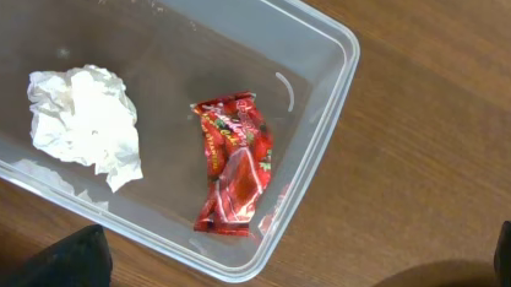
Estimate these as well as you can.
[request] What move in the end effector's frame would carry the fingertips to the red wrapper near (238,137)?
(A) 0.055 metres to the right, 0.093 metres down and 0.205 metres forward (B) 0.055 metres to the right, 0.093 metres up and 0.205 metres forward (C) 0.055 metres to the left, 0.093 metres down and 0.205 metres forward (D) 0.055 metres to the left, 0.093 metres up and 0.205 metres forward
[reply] (C)
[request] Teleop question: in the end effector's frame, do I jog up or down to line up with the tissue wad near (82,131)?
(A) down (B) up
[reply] (A)
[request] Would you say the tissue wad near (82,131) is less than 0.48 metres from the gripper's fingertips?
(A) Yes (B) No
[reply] (A)
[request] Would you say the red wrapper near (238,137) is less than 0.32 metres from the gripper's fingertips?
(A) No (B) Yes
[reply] (B)
